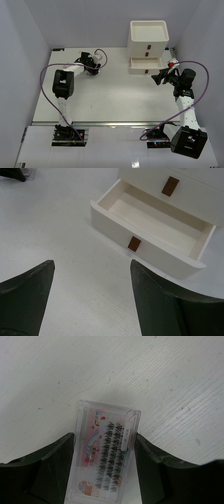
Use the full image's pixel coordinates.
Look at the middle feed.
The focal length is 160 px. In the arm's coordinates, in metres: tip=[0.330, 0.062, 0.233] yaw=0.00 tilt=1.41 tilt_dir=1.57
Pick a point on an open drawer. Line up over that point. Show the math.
Open drawer: pixel (153, 223)
Going straight down, the gripper lands at: (94, 307)
Gap right in the picture ≈ 0.148 m
Gap up in the picture ≈ 0.205 m
Picture right, in the arm's axes = (cos(yaw), sin(yaw)) = (cos(0.00), sin(0.00)) = (1.000, 0.000)
Picture up, in the arm's axes = (-sin(yaw), cos(yaw)) = (0.000, 1.000)
Move = gap right × picture right + gap up × picture up = 0.148 × (1.000, 0.000) + 0.205 × (0.000, 1.000) = (0.148, 0.205) m
Target = tip + move = (0.330, 0.062) + (0.148, 0.205) = (0.478, 0.267) m
Length of the move = √(0.148² + 0.205²) = 0.253 m
Already lined up (within 0.02 m)? 0.253 ≥ 0.02, so no
